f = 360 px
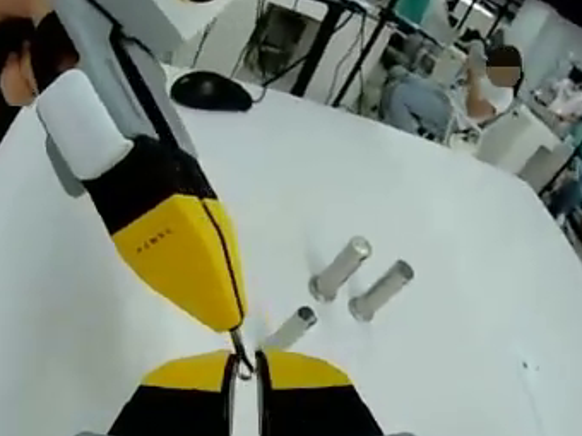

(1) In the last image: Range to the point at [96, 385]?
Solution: The depth is 17.8 cm.
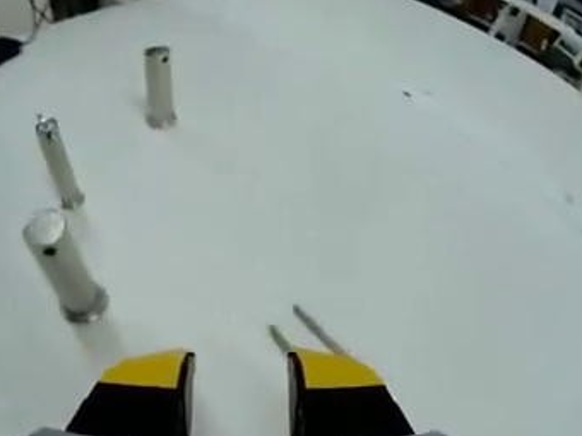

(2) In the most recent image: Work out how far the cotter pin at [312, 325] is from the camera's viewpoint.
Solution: 18.2 cm.
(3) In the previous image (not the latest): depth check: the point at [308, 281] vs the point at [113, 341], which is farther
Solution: The farther one is the point at [308, 281].
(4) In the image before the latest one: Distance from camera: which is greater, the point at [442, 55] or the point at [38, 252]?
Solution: The point at [442, 55] is further.
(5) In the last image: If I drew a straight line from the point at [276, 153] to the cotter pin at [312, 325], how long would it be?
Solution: Straight line: 13.9 cm.
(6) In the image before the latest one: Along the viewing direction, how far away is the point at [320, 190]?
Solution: Depth: 41.6 cm.
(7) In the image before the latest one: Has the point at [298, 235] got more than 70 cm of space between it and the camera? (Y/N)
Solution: N
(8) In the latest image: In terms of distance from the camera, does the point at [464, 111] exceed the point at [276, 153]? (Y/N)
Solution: Y
